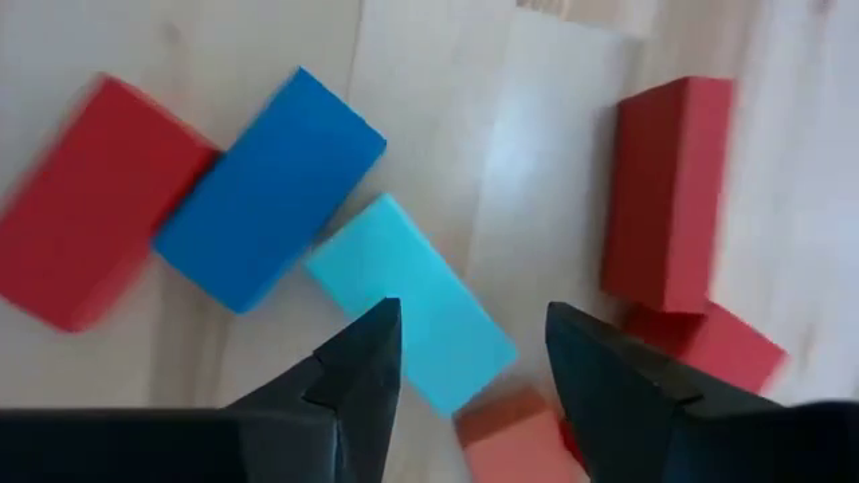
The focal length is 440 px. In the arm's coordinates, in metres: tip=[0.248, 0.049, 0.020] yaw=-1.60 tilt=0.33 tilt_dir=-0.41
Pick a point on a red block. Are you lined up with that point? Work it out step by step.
Red block: pixel (126, 160)
Spot straight below the gripper: (466, 308)
Gap right in the image ~ -0.086 m
Gap up in the image ~ 0.040 m
Image right, in the arm's axes = (cos(yaw), sin(yaw)) = (cos(-1.60), sin(-1.60)) = (-0.029, -1.000)
Image up, in the arm's axes = (-sin(yaw), cos(yaw)) = (1.000, -0.029)
Move = gap right * image right + gap up * image up = -0.086 * (-0.029, -1.000) + 0.040 * (1.000, -0.029) = (0.042, 0.085) m
New position = tip + move = (0.248, 0.049) + (0.042, 0.085) = (0.290, 0.134) m
Distance to move = sqrt(0.042**2 + 0.085**2) = 0.095 m
Lined up (within 0.02 m)? 0.095 >= 0.02, so no
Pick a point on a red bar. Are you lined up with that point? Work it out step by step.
Red bar: pixel (712, 341)
Spot straight below the gripper: (466, 308)
Gap right in the image ~ 0.066 m
Gap up in the image ~ -0.007 m
Image right, in the arm's axes = (cos(yaw), sin(yaw)) = (cos(-1.60), sin(-1.60)) = (-0.029, -1.000)
Image up, in the arm's axes = (-sin(yaw), cos(yaw)) = (1.000, -0.029)
Move = gap right * image right + gap up * image up = 0.066 * (-0.029, -1.000) + (-0.007) * (1.000, -0.029) = (-0.009, -0.066) m
New position = tip + move = (0.248, 0.049) + (-0.009, -0.066) = (0.239, -0.017) m
Distance to move = sqrt((-0.009)**2 + (-0.066)**2) = 0.067 m
Lined up (within 0.02 m)? 0.067 >= 0.02, so no
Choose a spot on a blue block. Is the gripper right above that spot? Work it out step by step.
Blue block: pixel (246, 223)
Spot straight below the gripper: (466, 308)
Gap right in the image ~ -0.058 m
Gap up in the image ~ 0.024 m
Image right, in the arm's axes = (cos(yaw), sin(yaw)) = (cos(-1.60), sin(-1.60)) = (-0.029, -1.000)
Image up, in the arm's axes = (-sin(yaw), cos(yaw)) = (1.000, -0.029)
Move = gap right * image right + gap up * image up = -0.058 * (-0.029, -1.000) + 0.024 * (1.000, -0.029) = (0.026, 0.057) m
New position = tip + move = (0.248, 0.049) + (0.026, 0.057) = (0.274, 0.106) m
Distance to move = sqrt(0.026**2 + 0.057**2) = 0.063 m
Lined up (within 0.02 m)? 0.063 >= 0.02, so no
